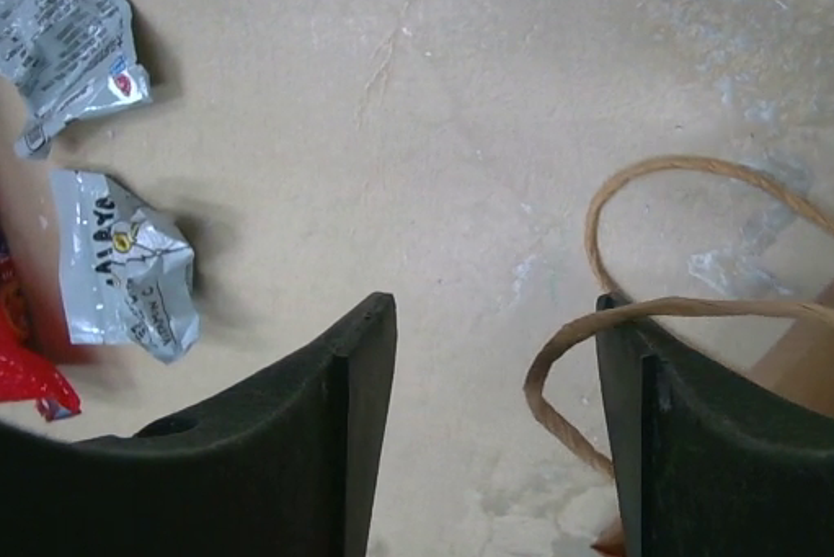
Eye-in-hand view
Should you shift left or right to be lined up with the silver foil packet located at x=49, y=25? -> left
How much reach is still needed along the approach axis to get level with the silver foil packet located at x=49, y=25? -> 15.8 centimeters
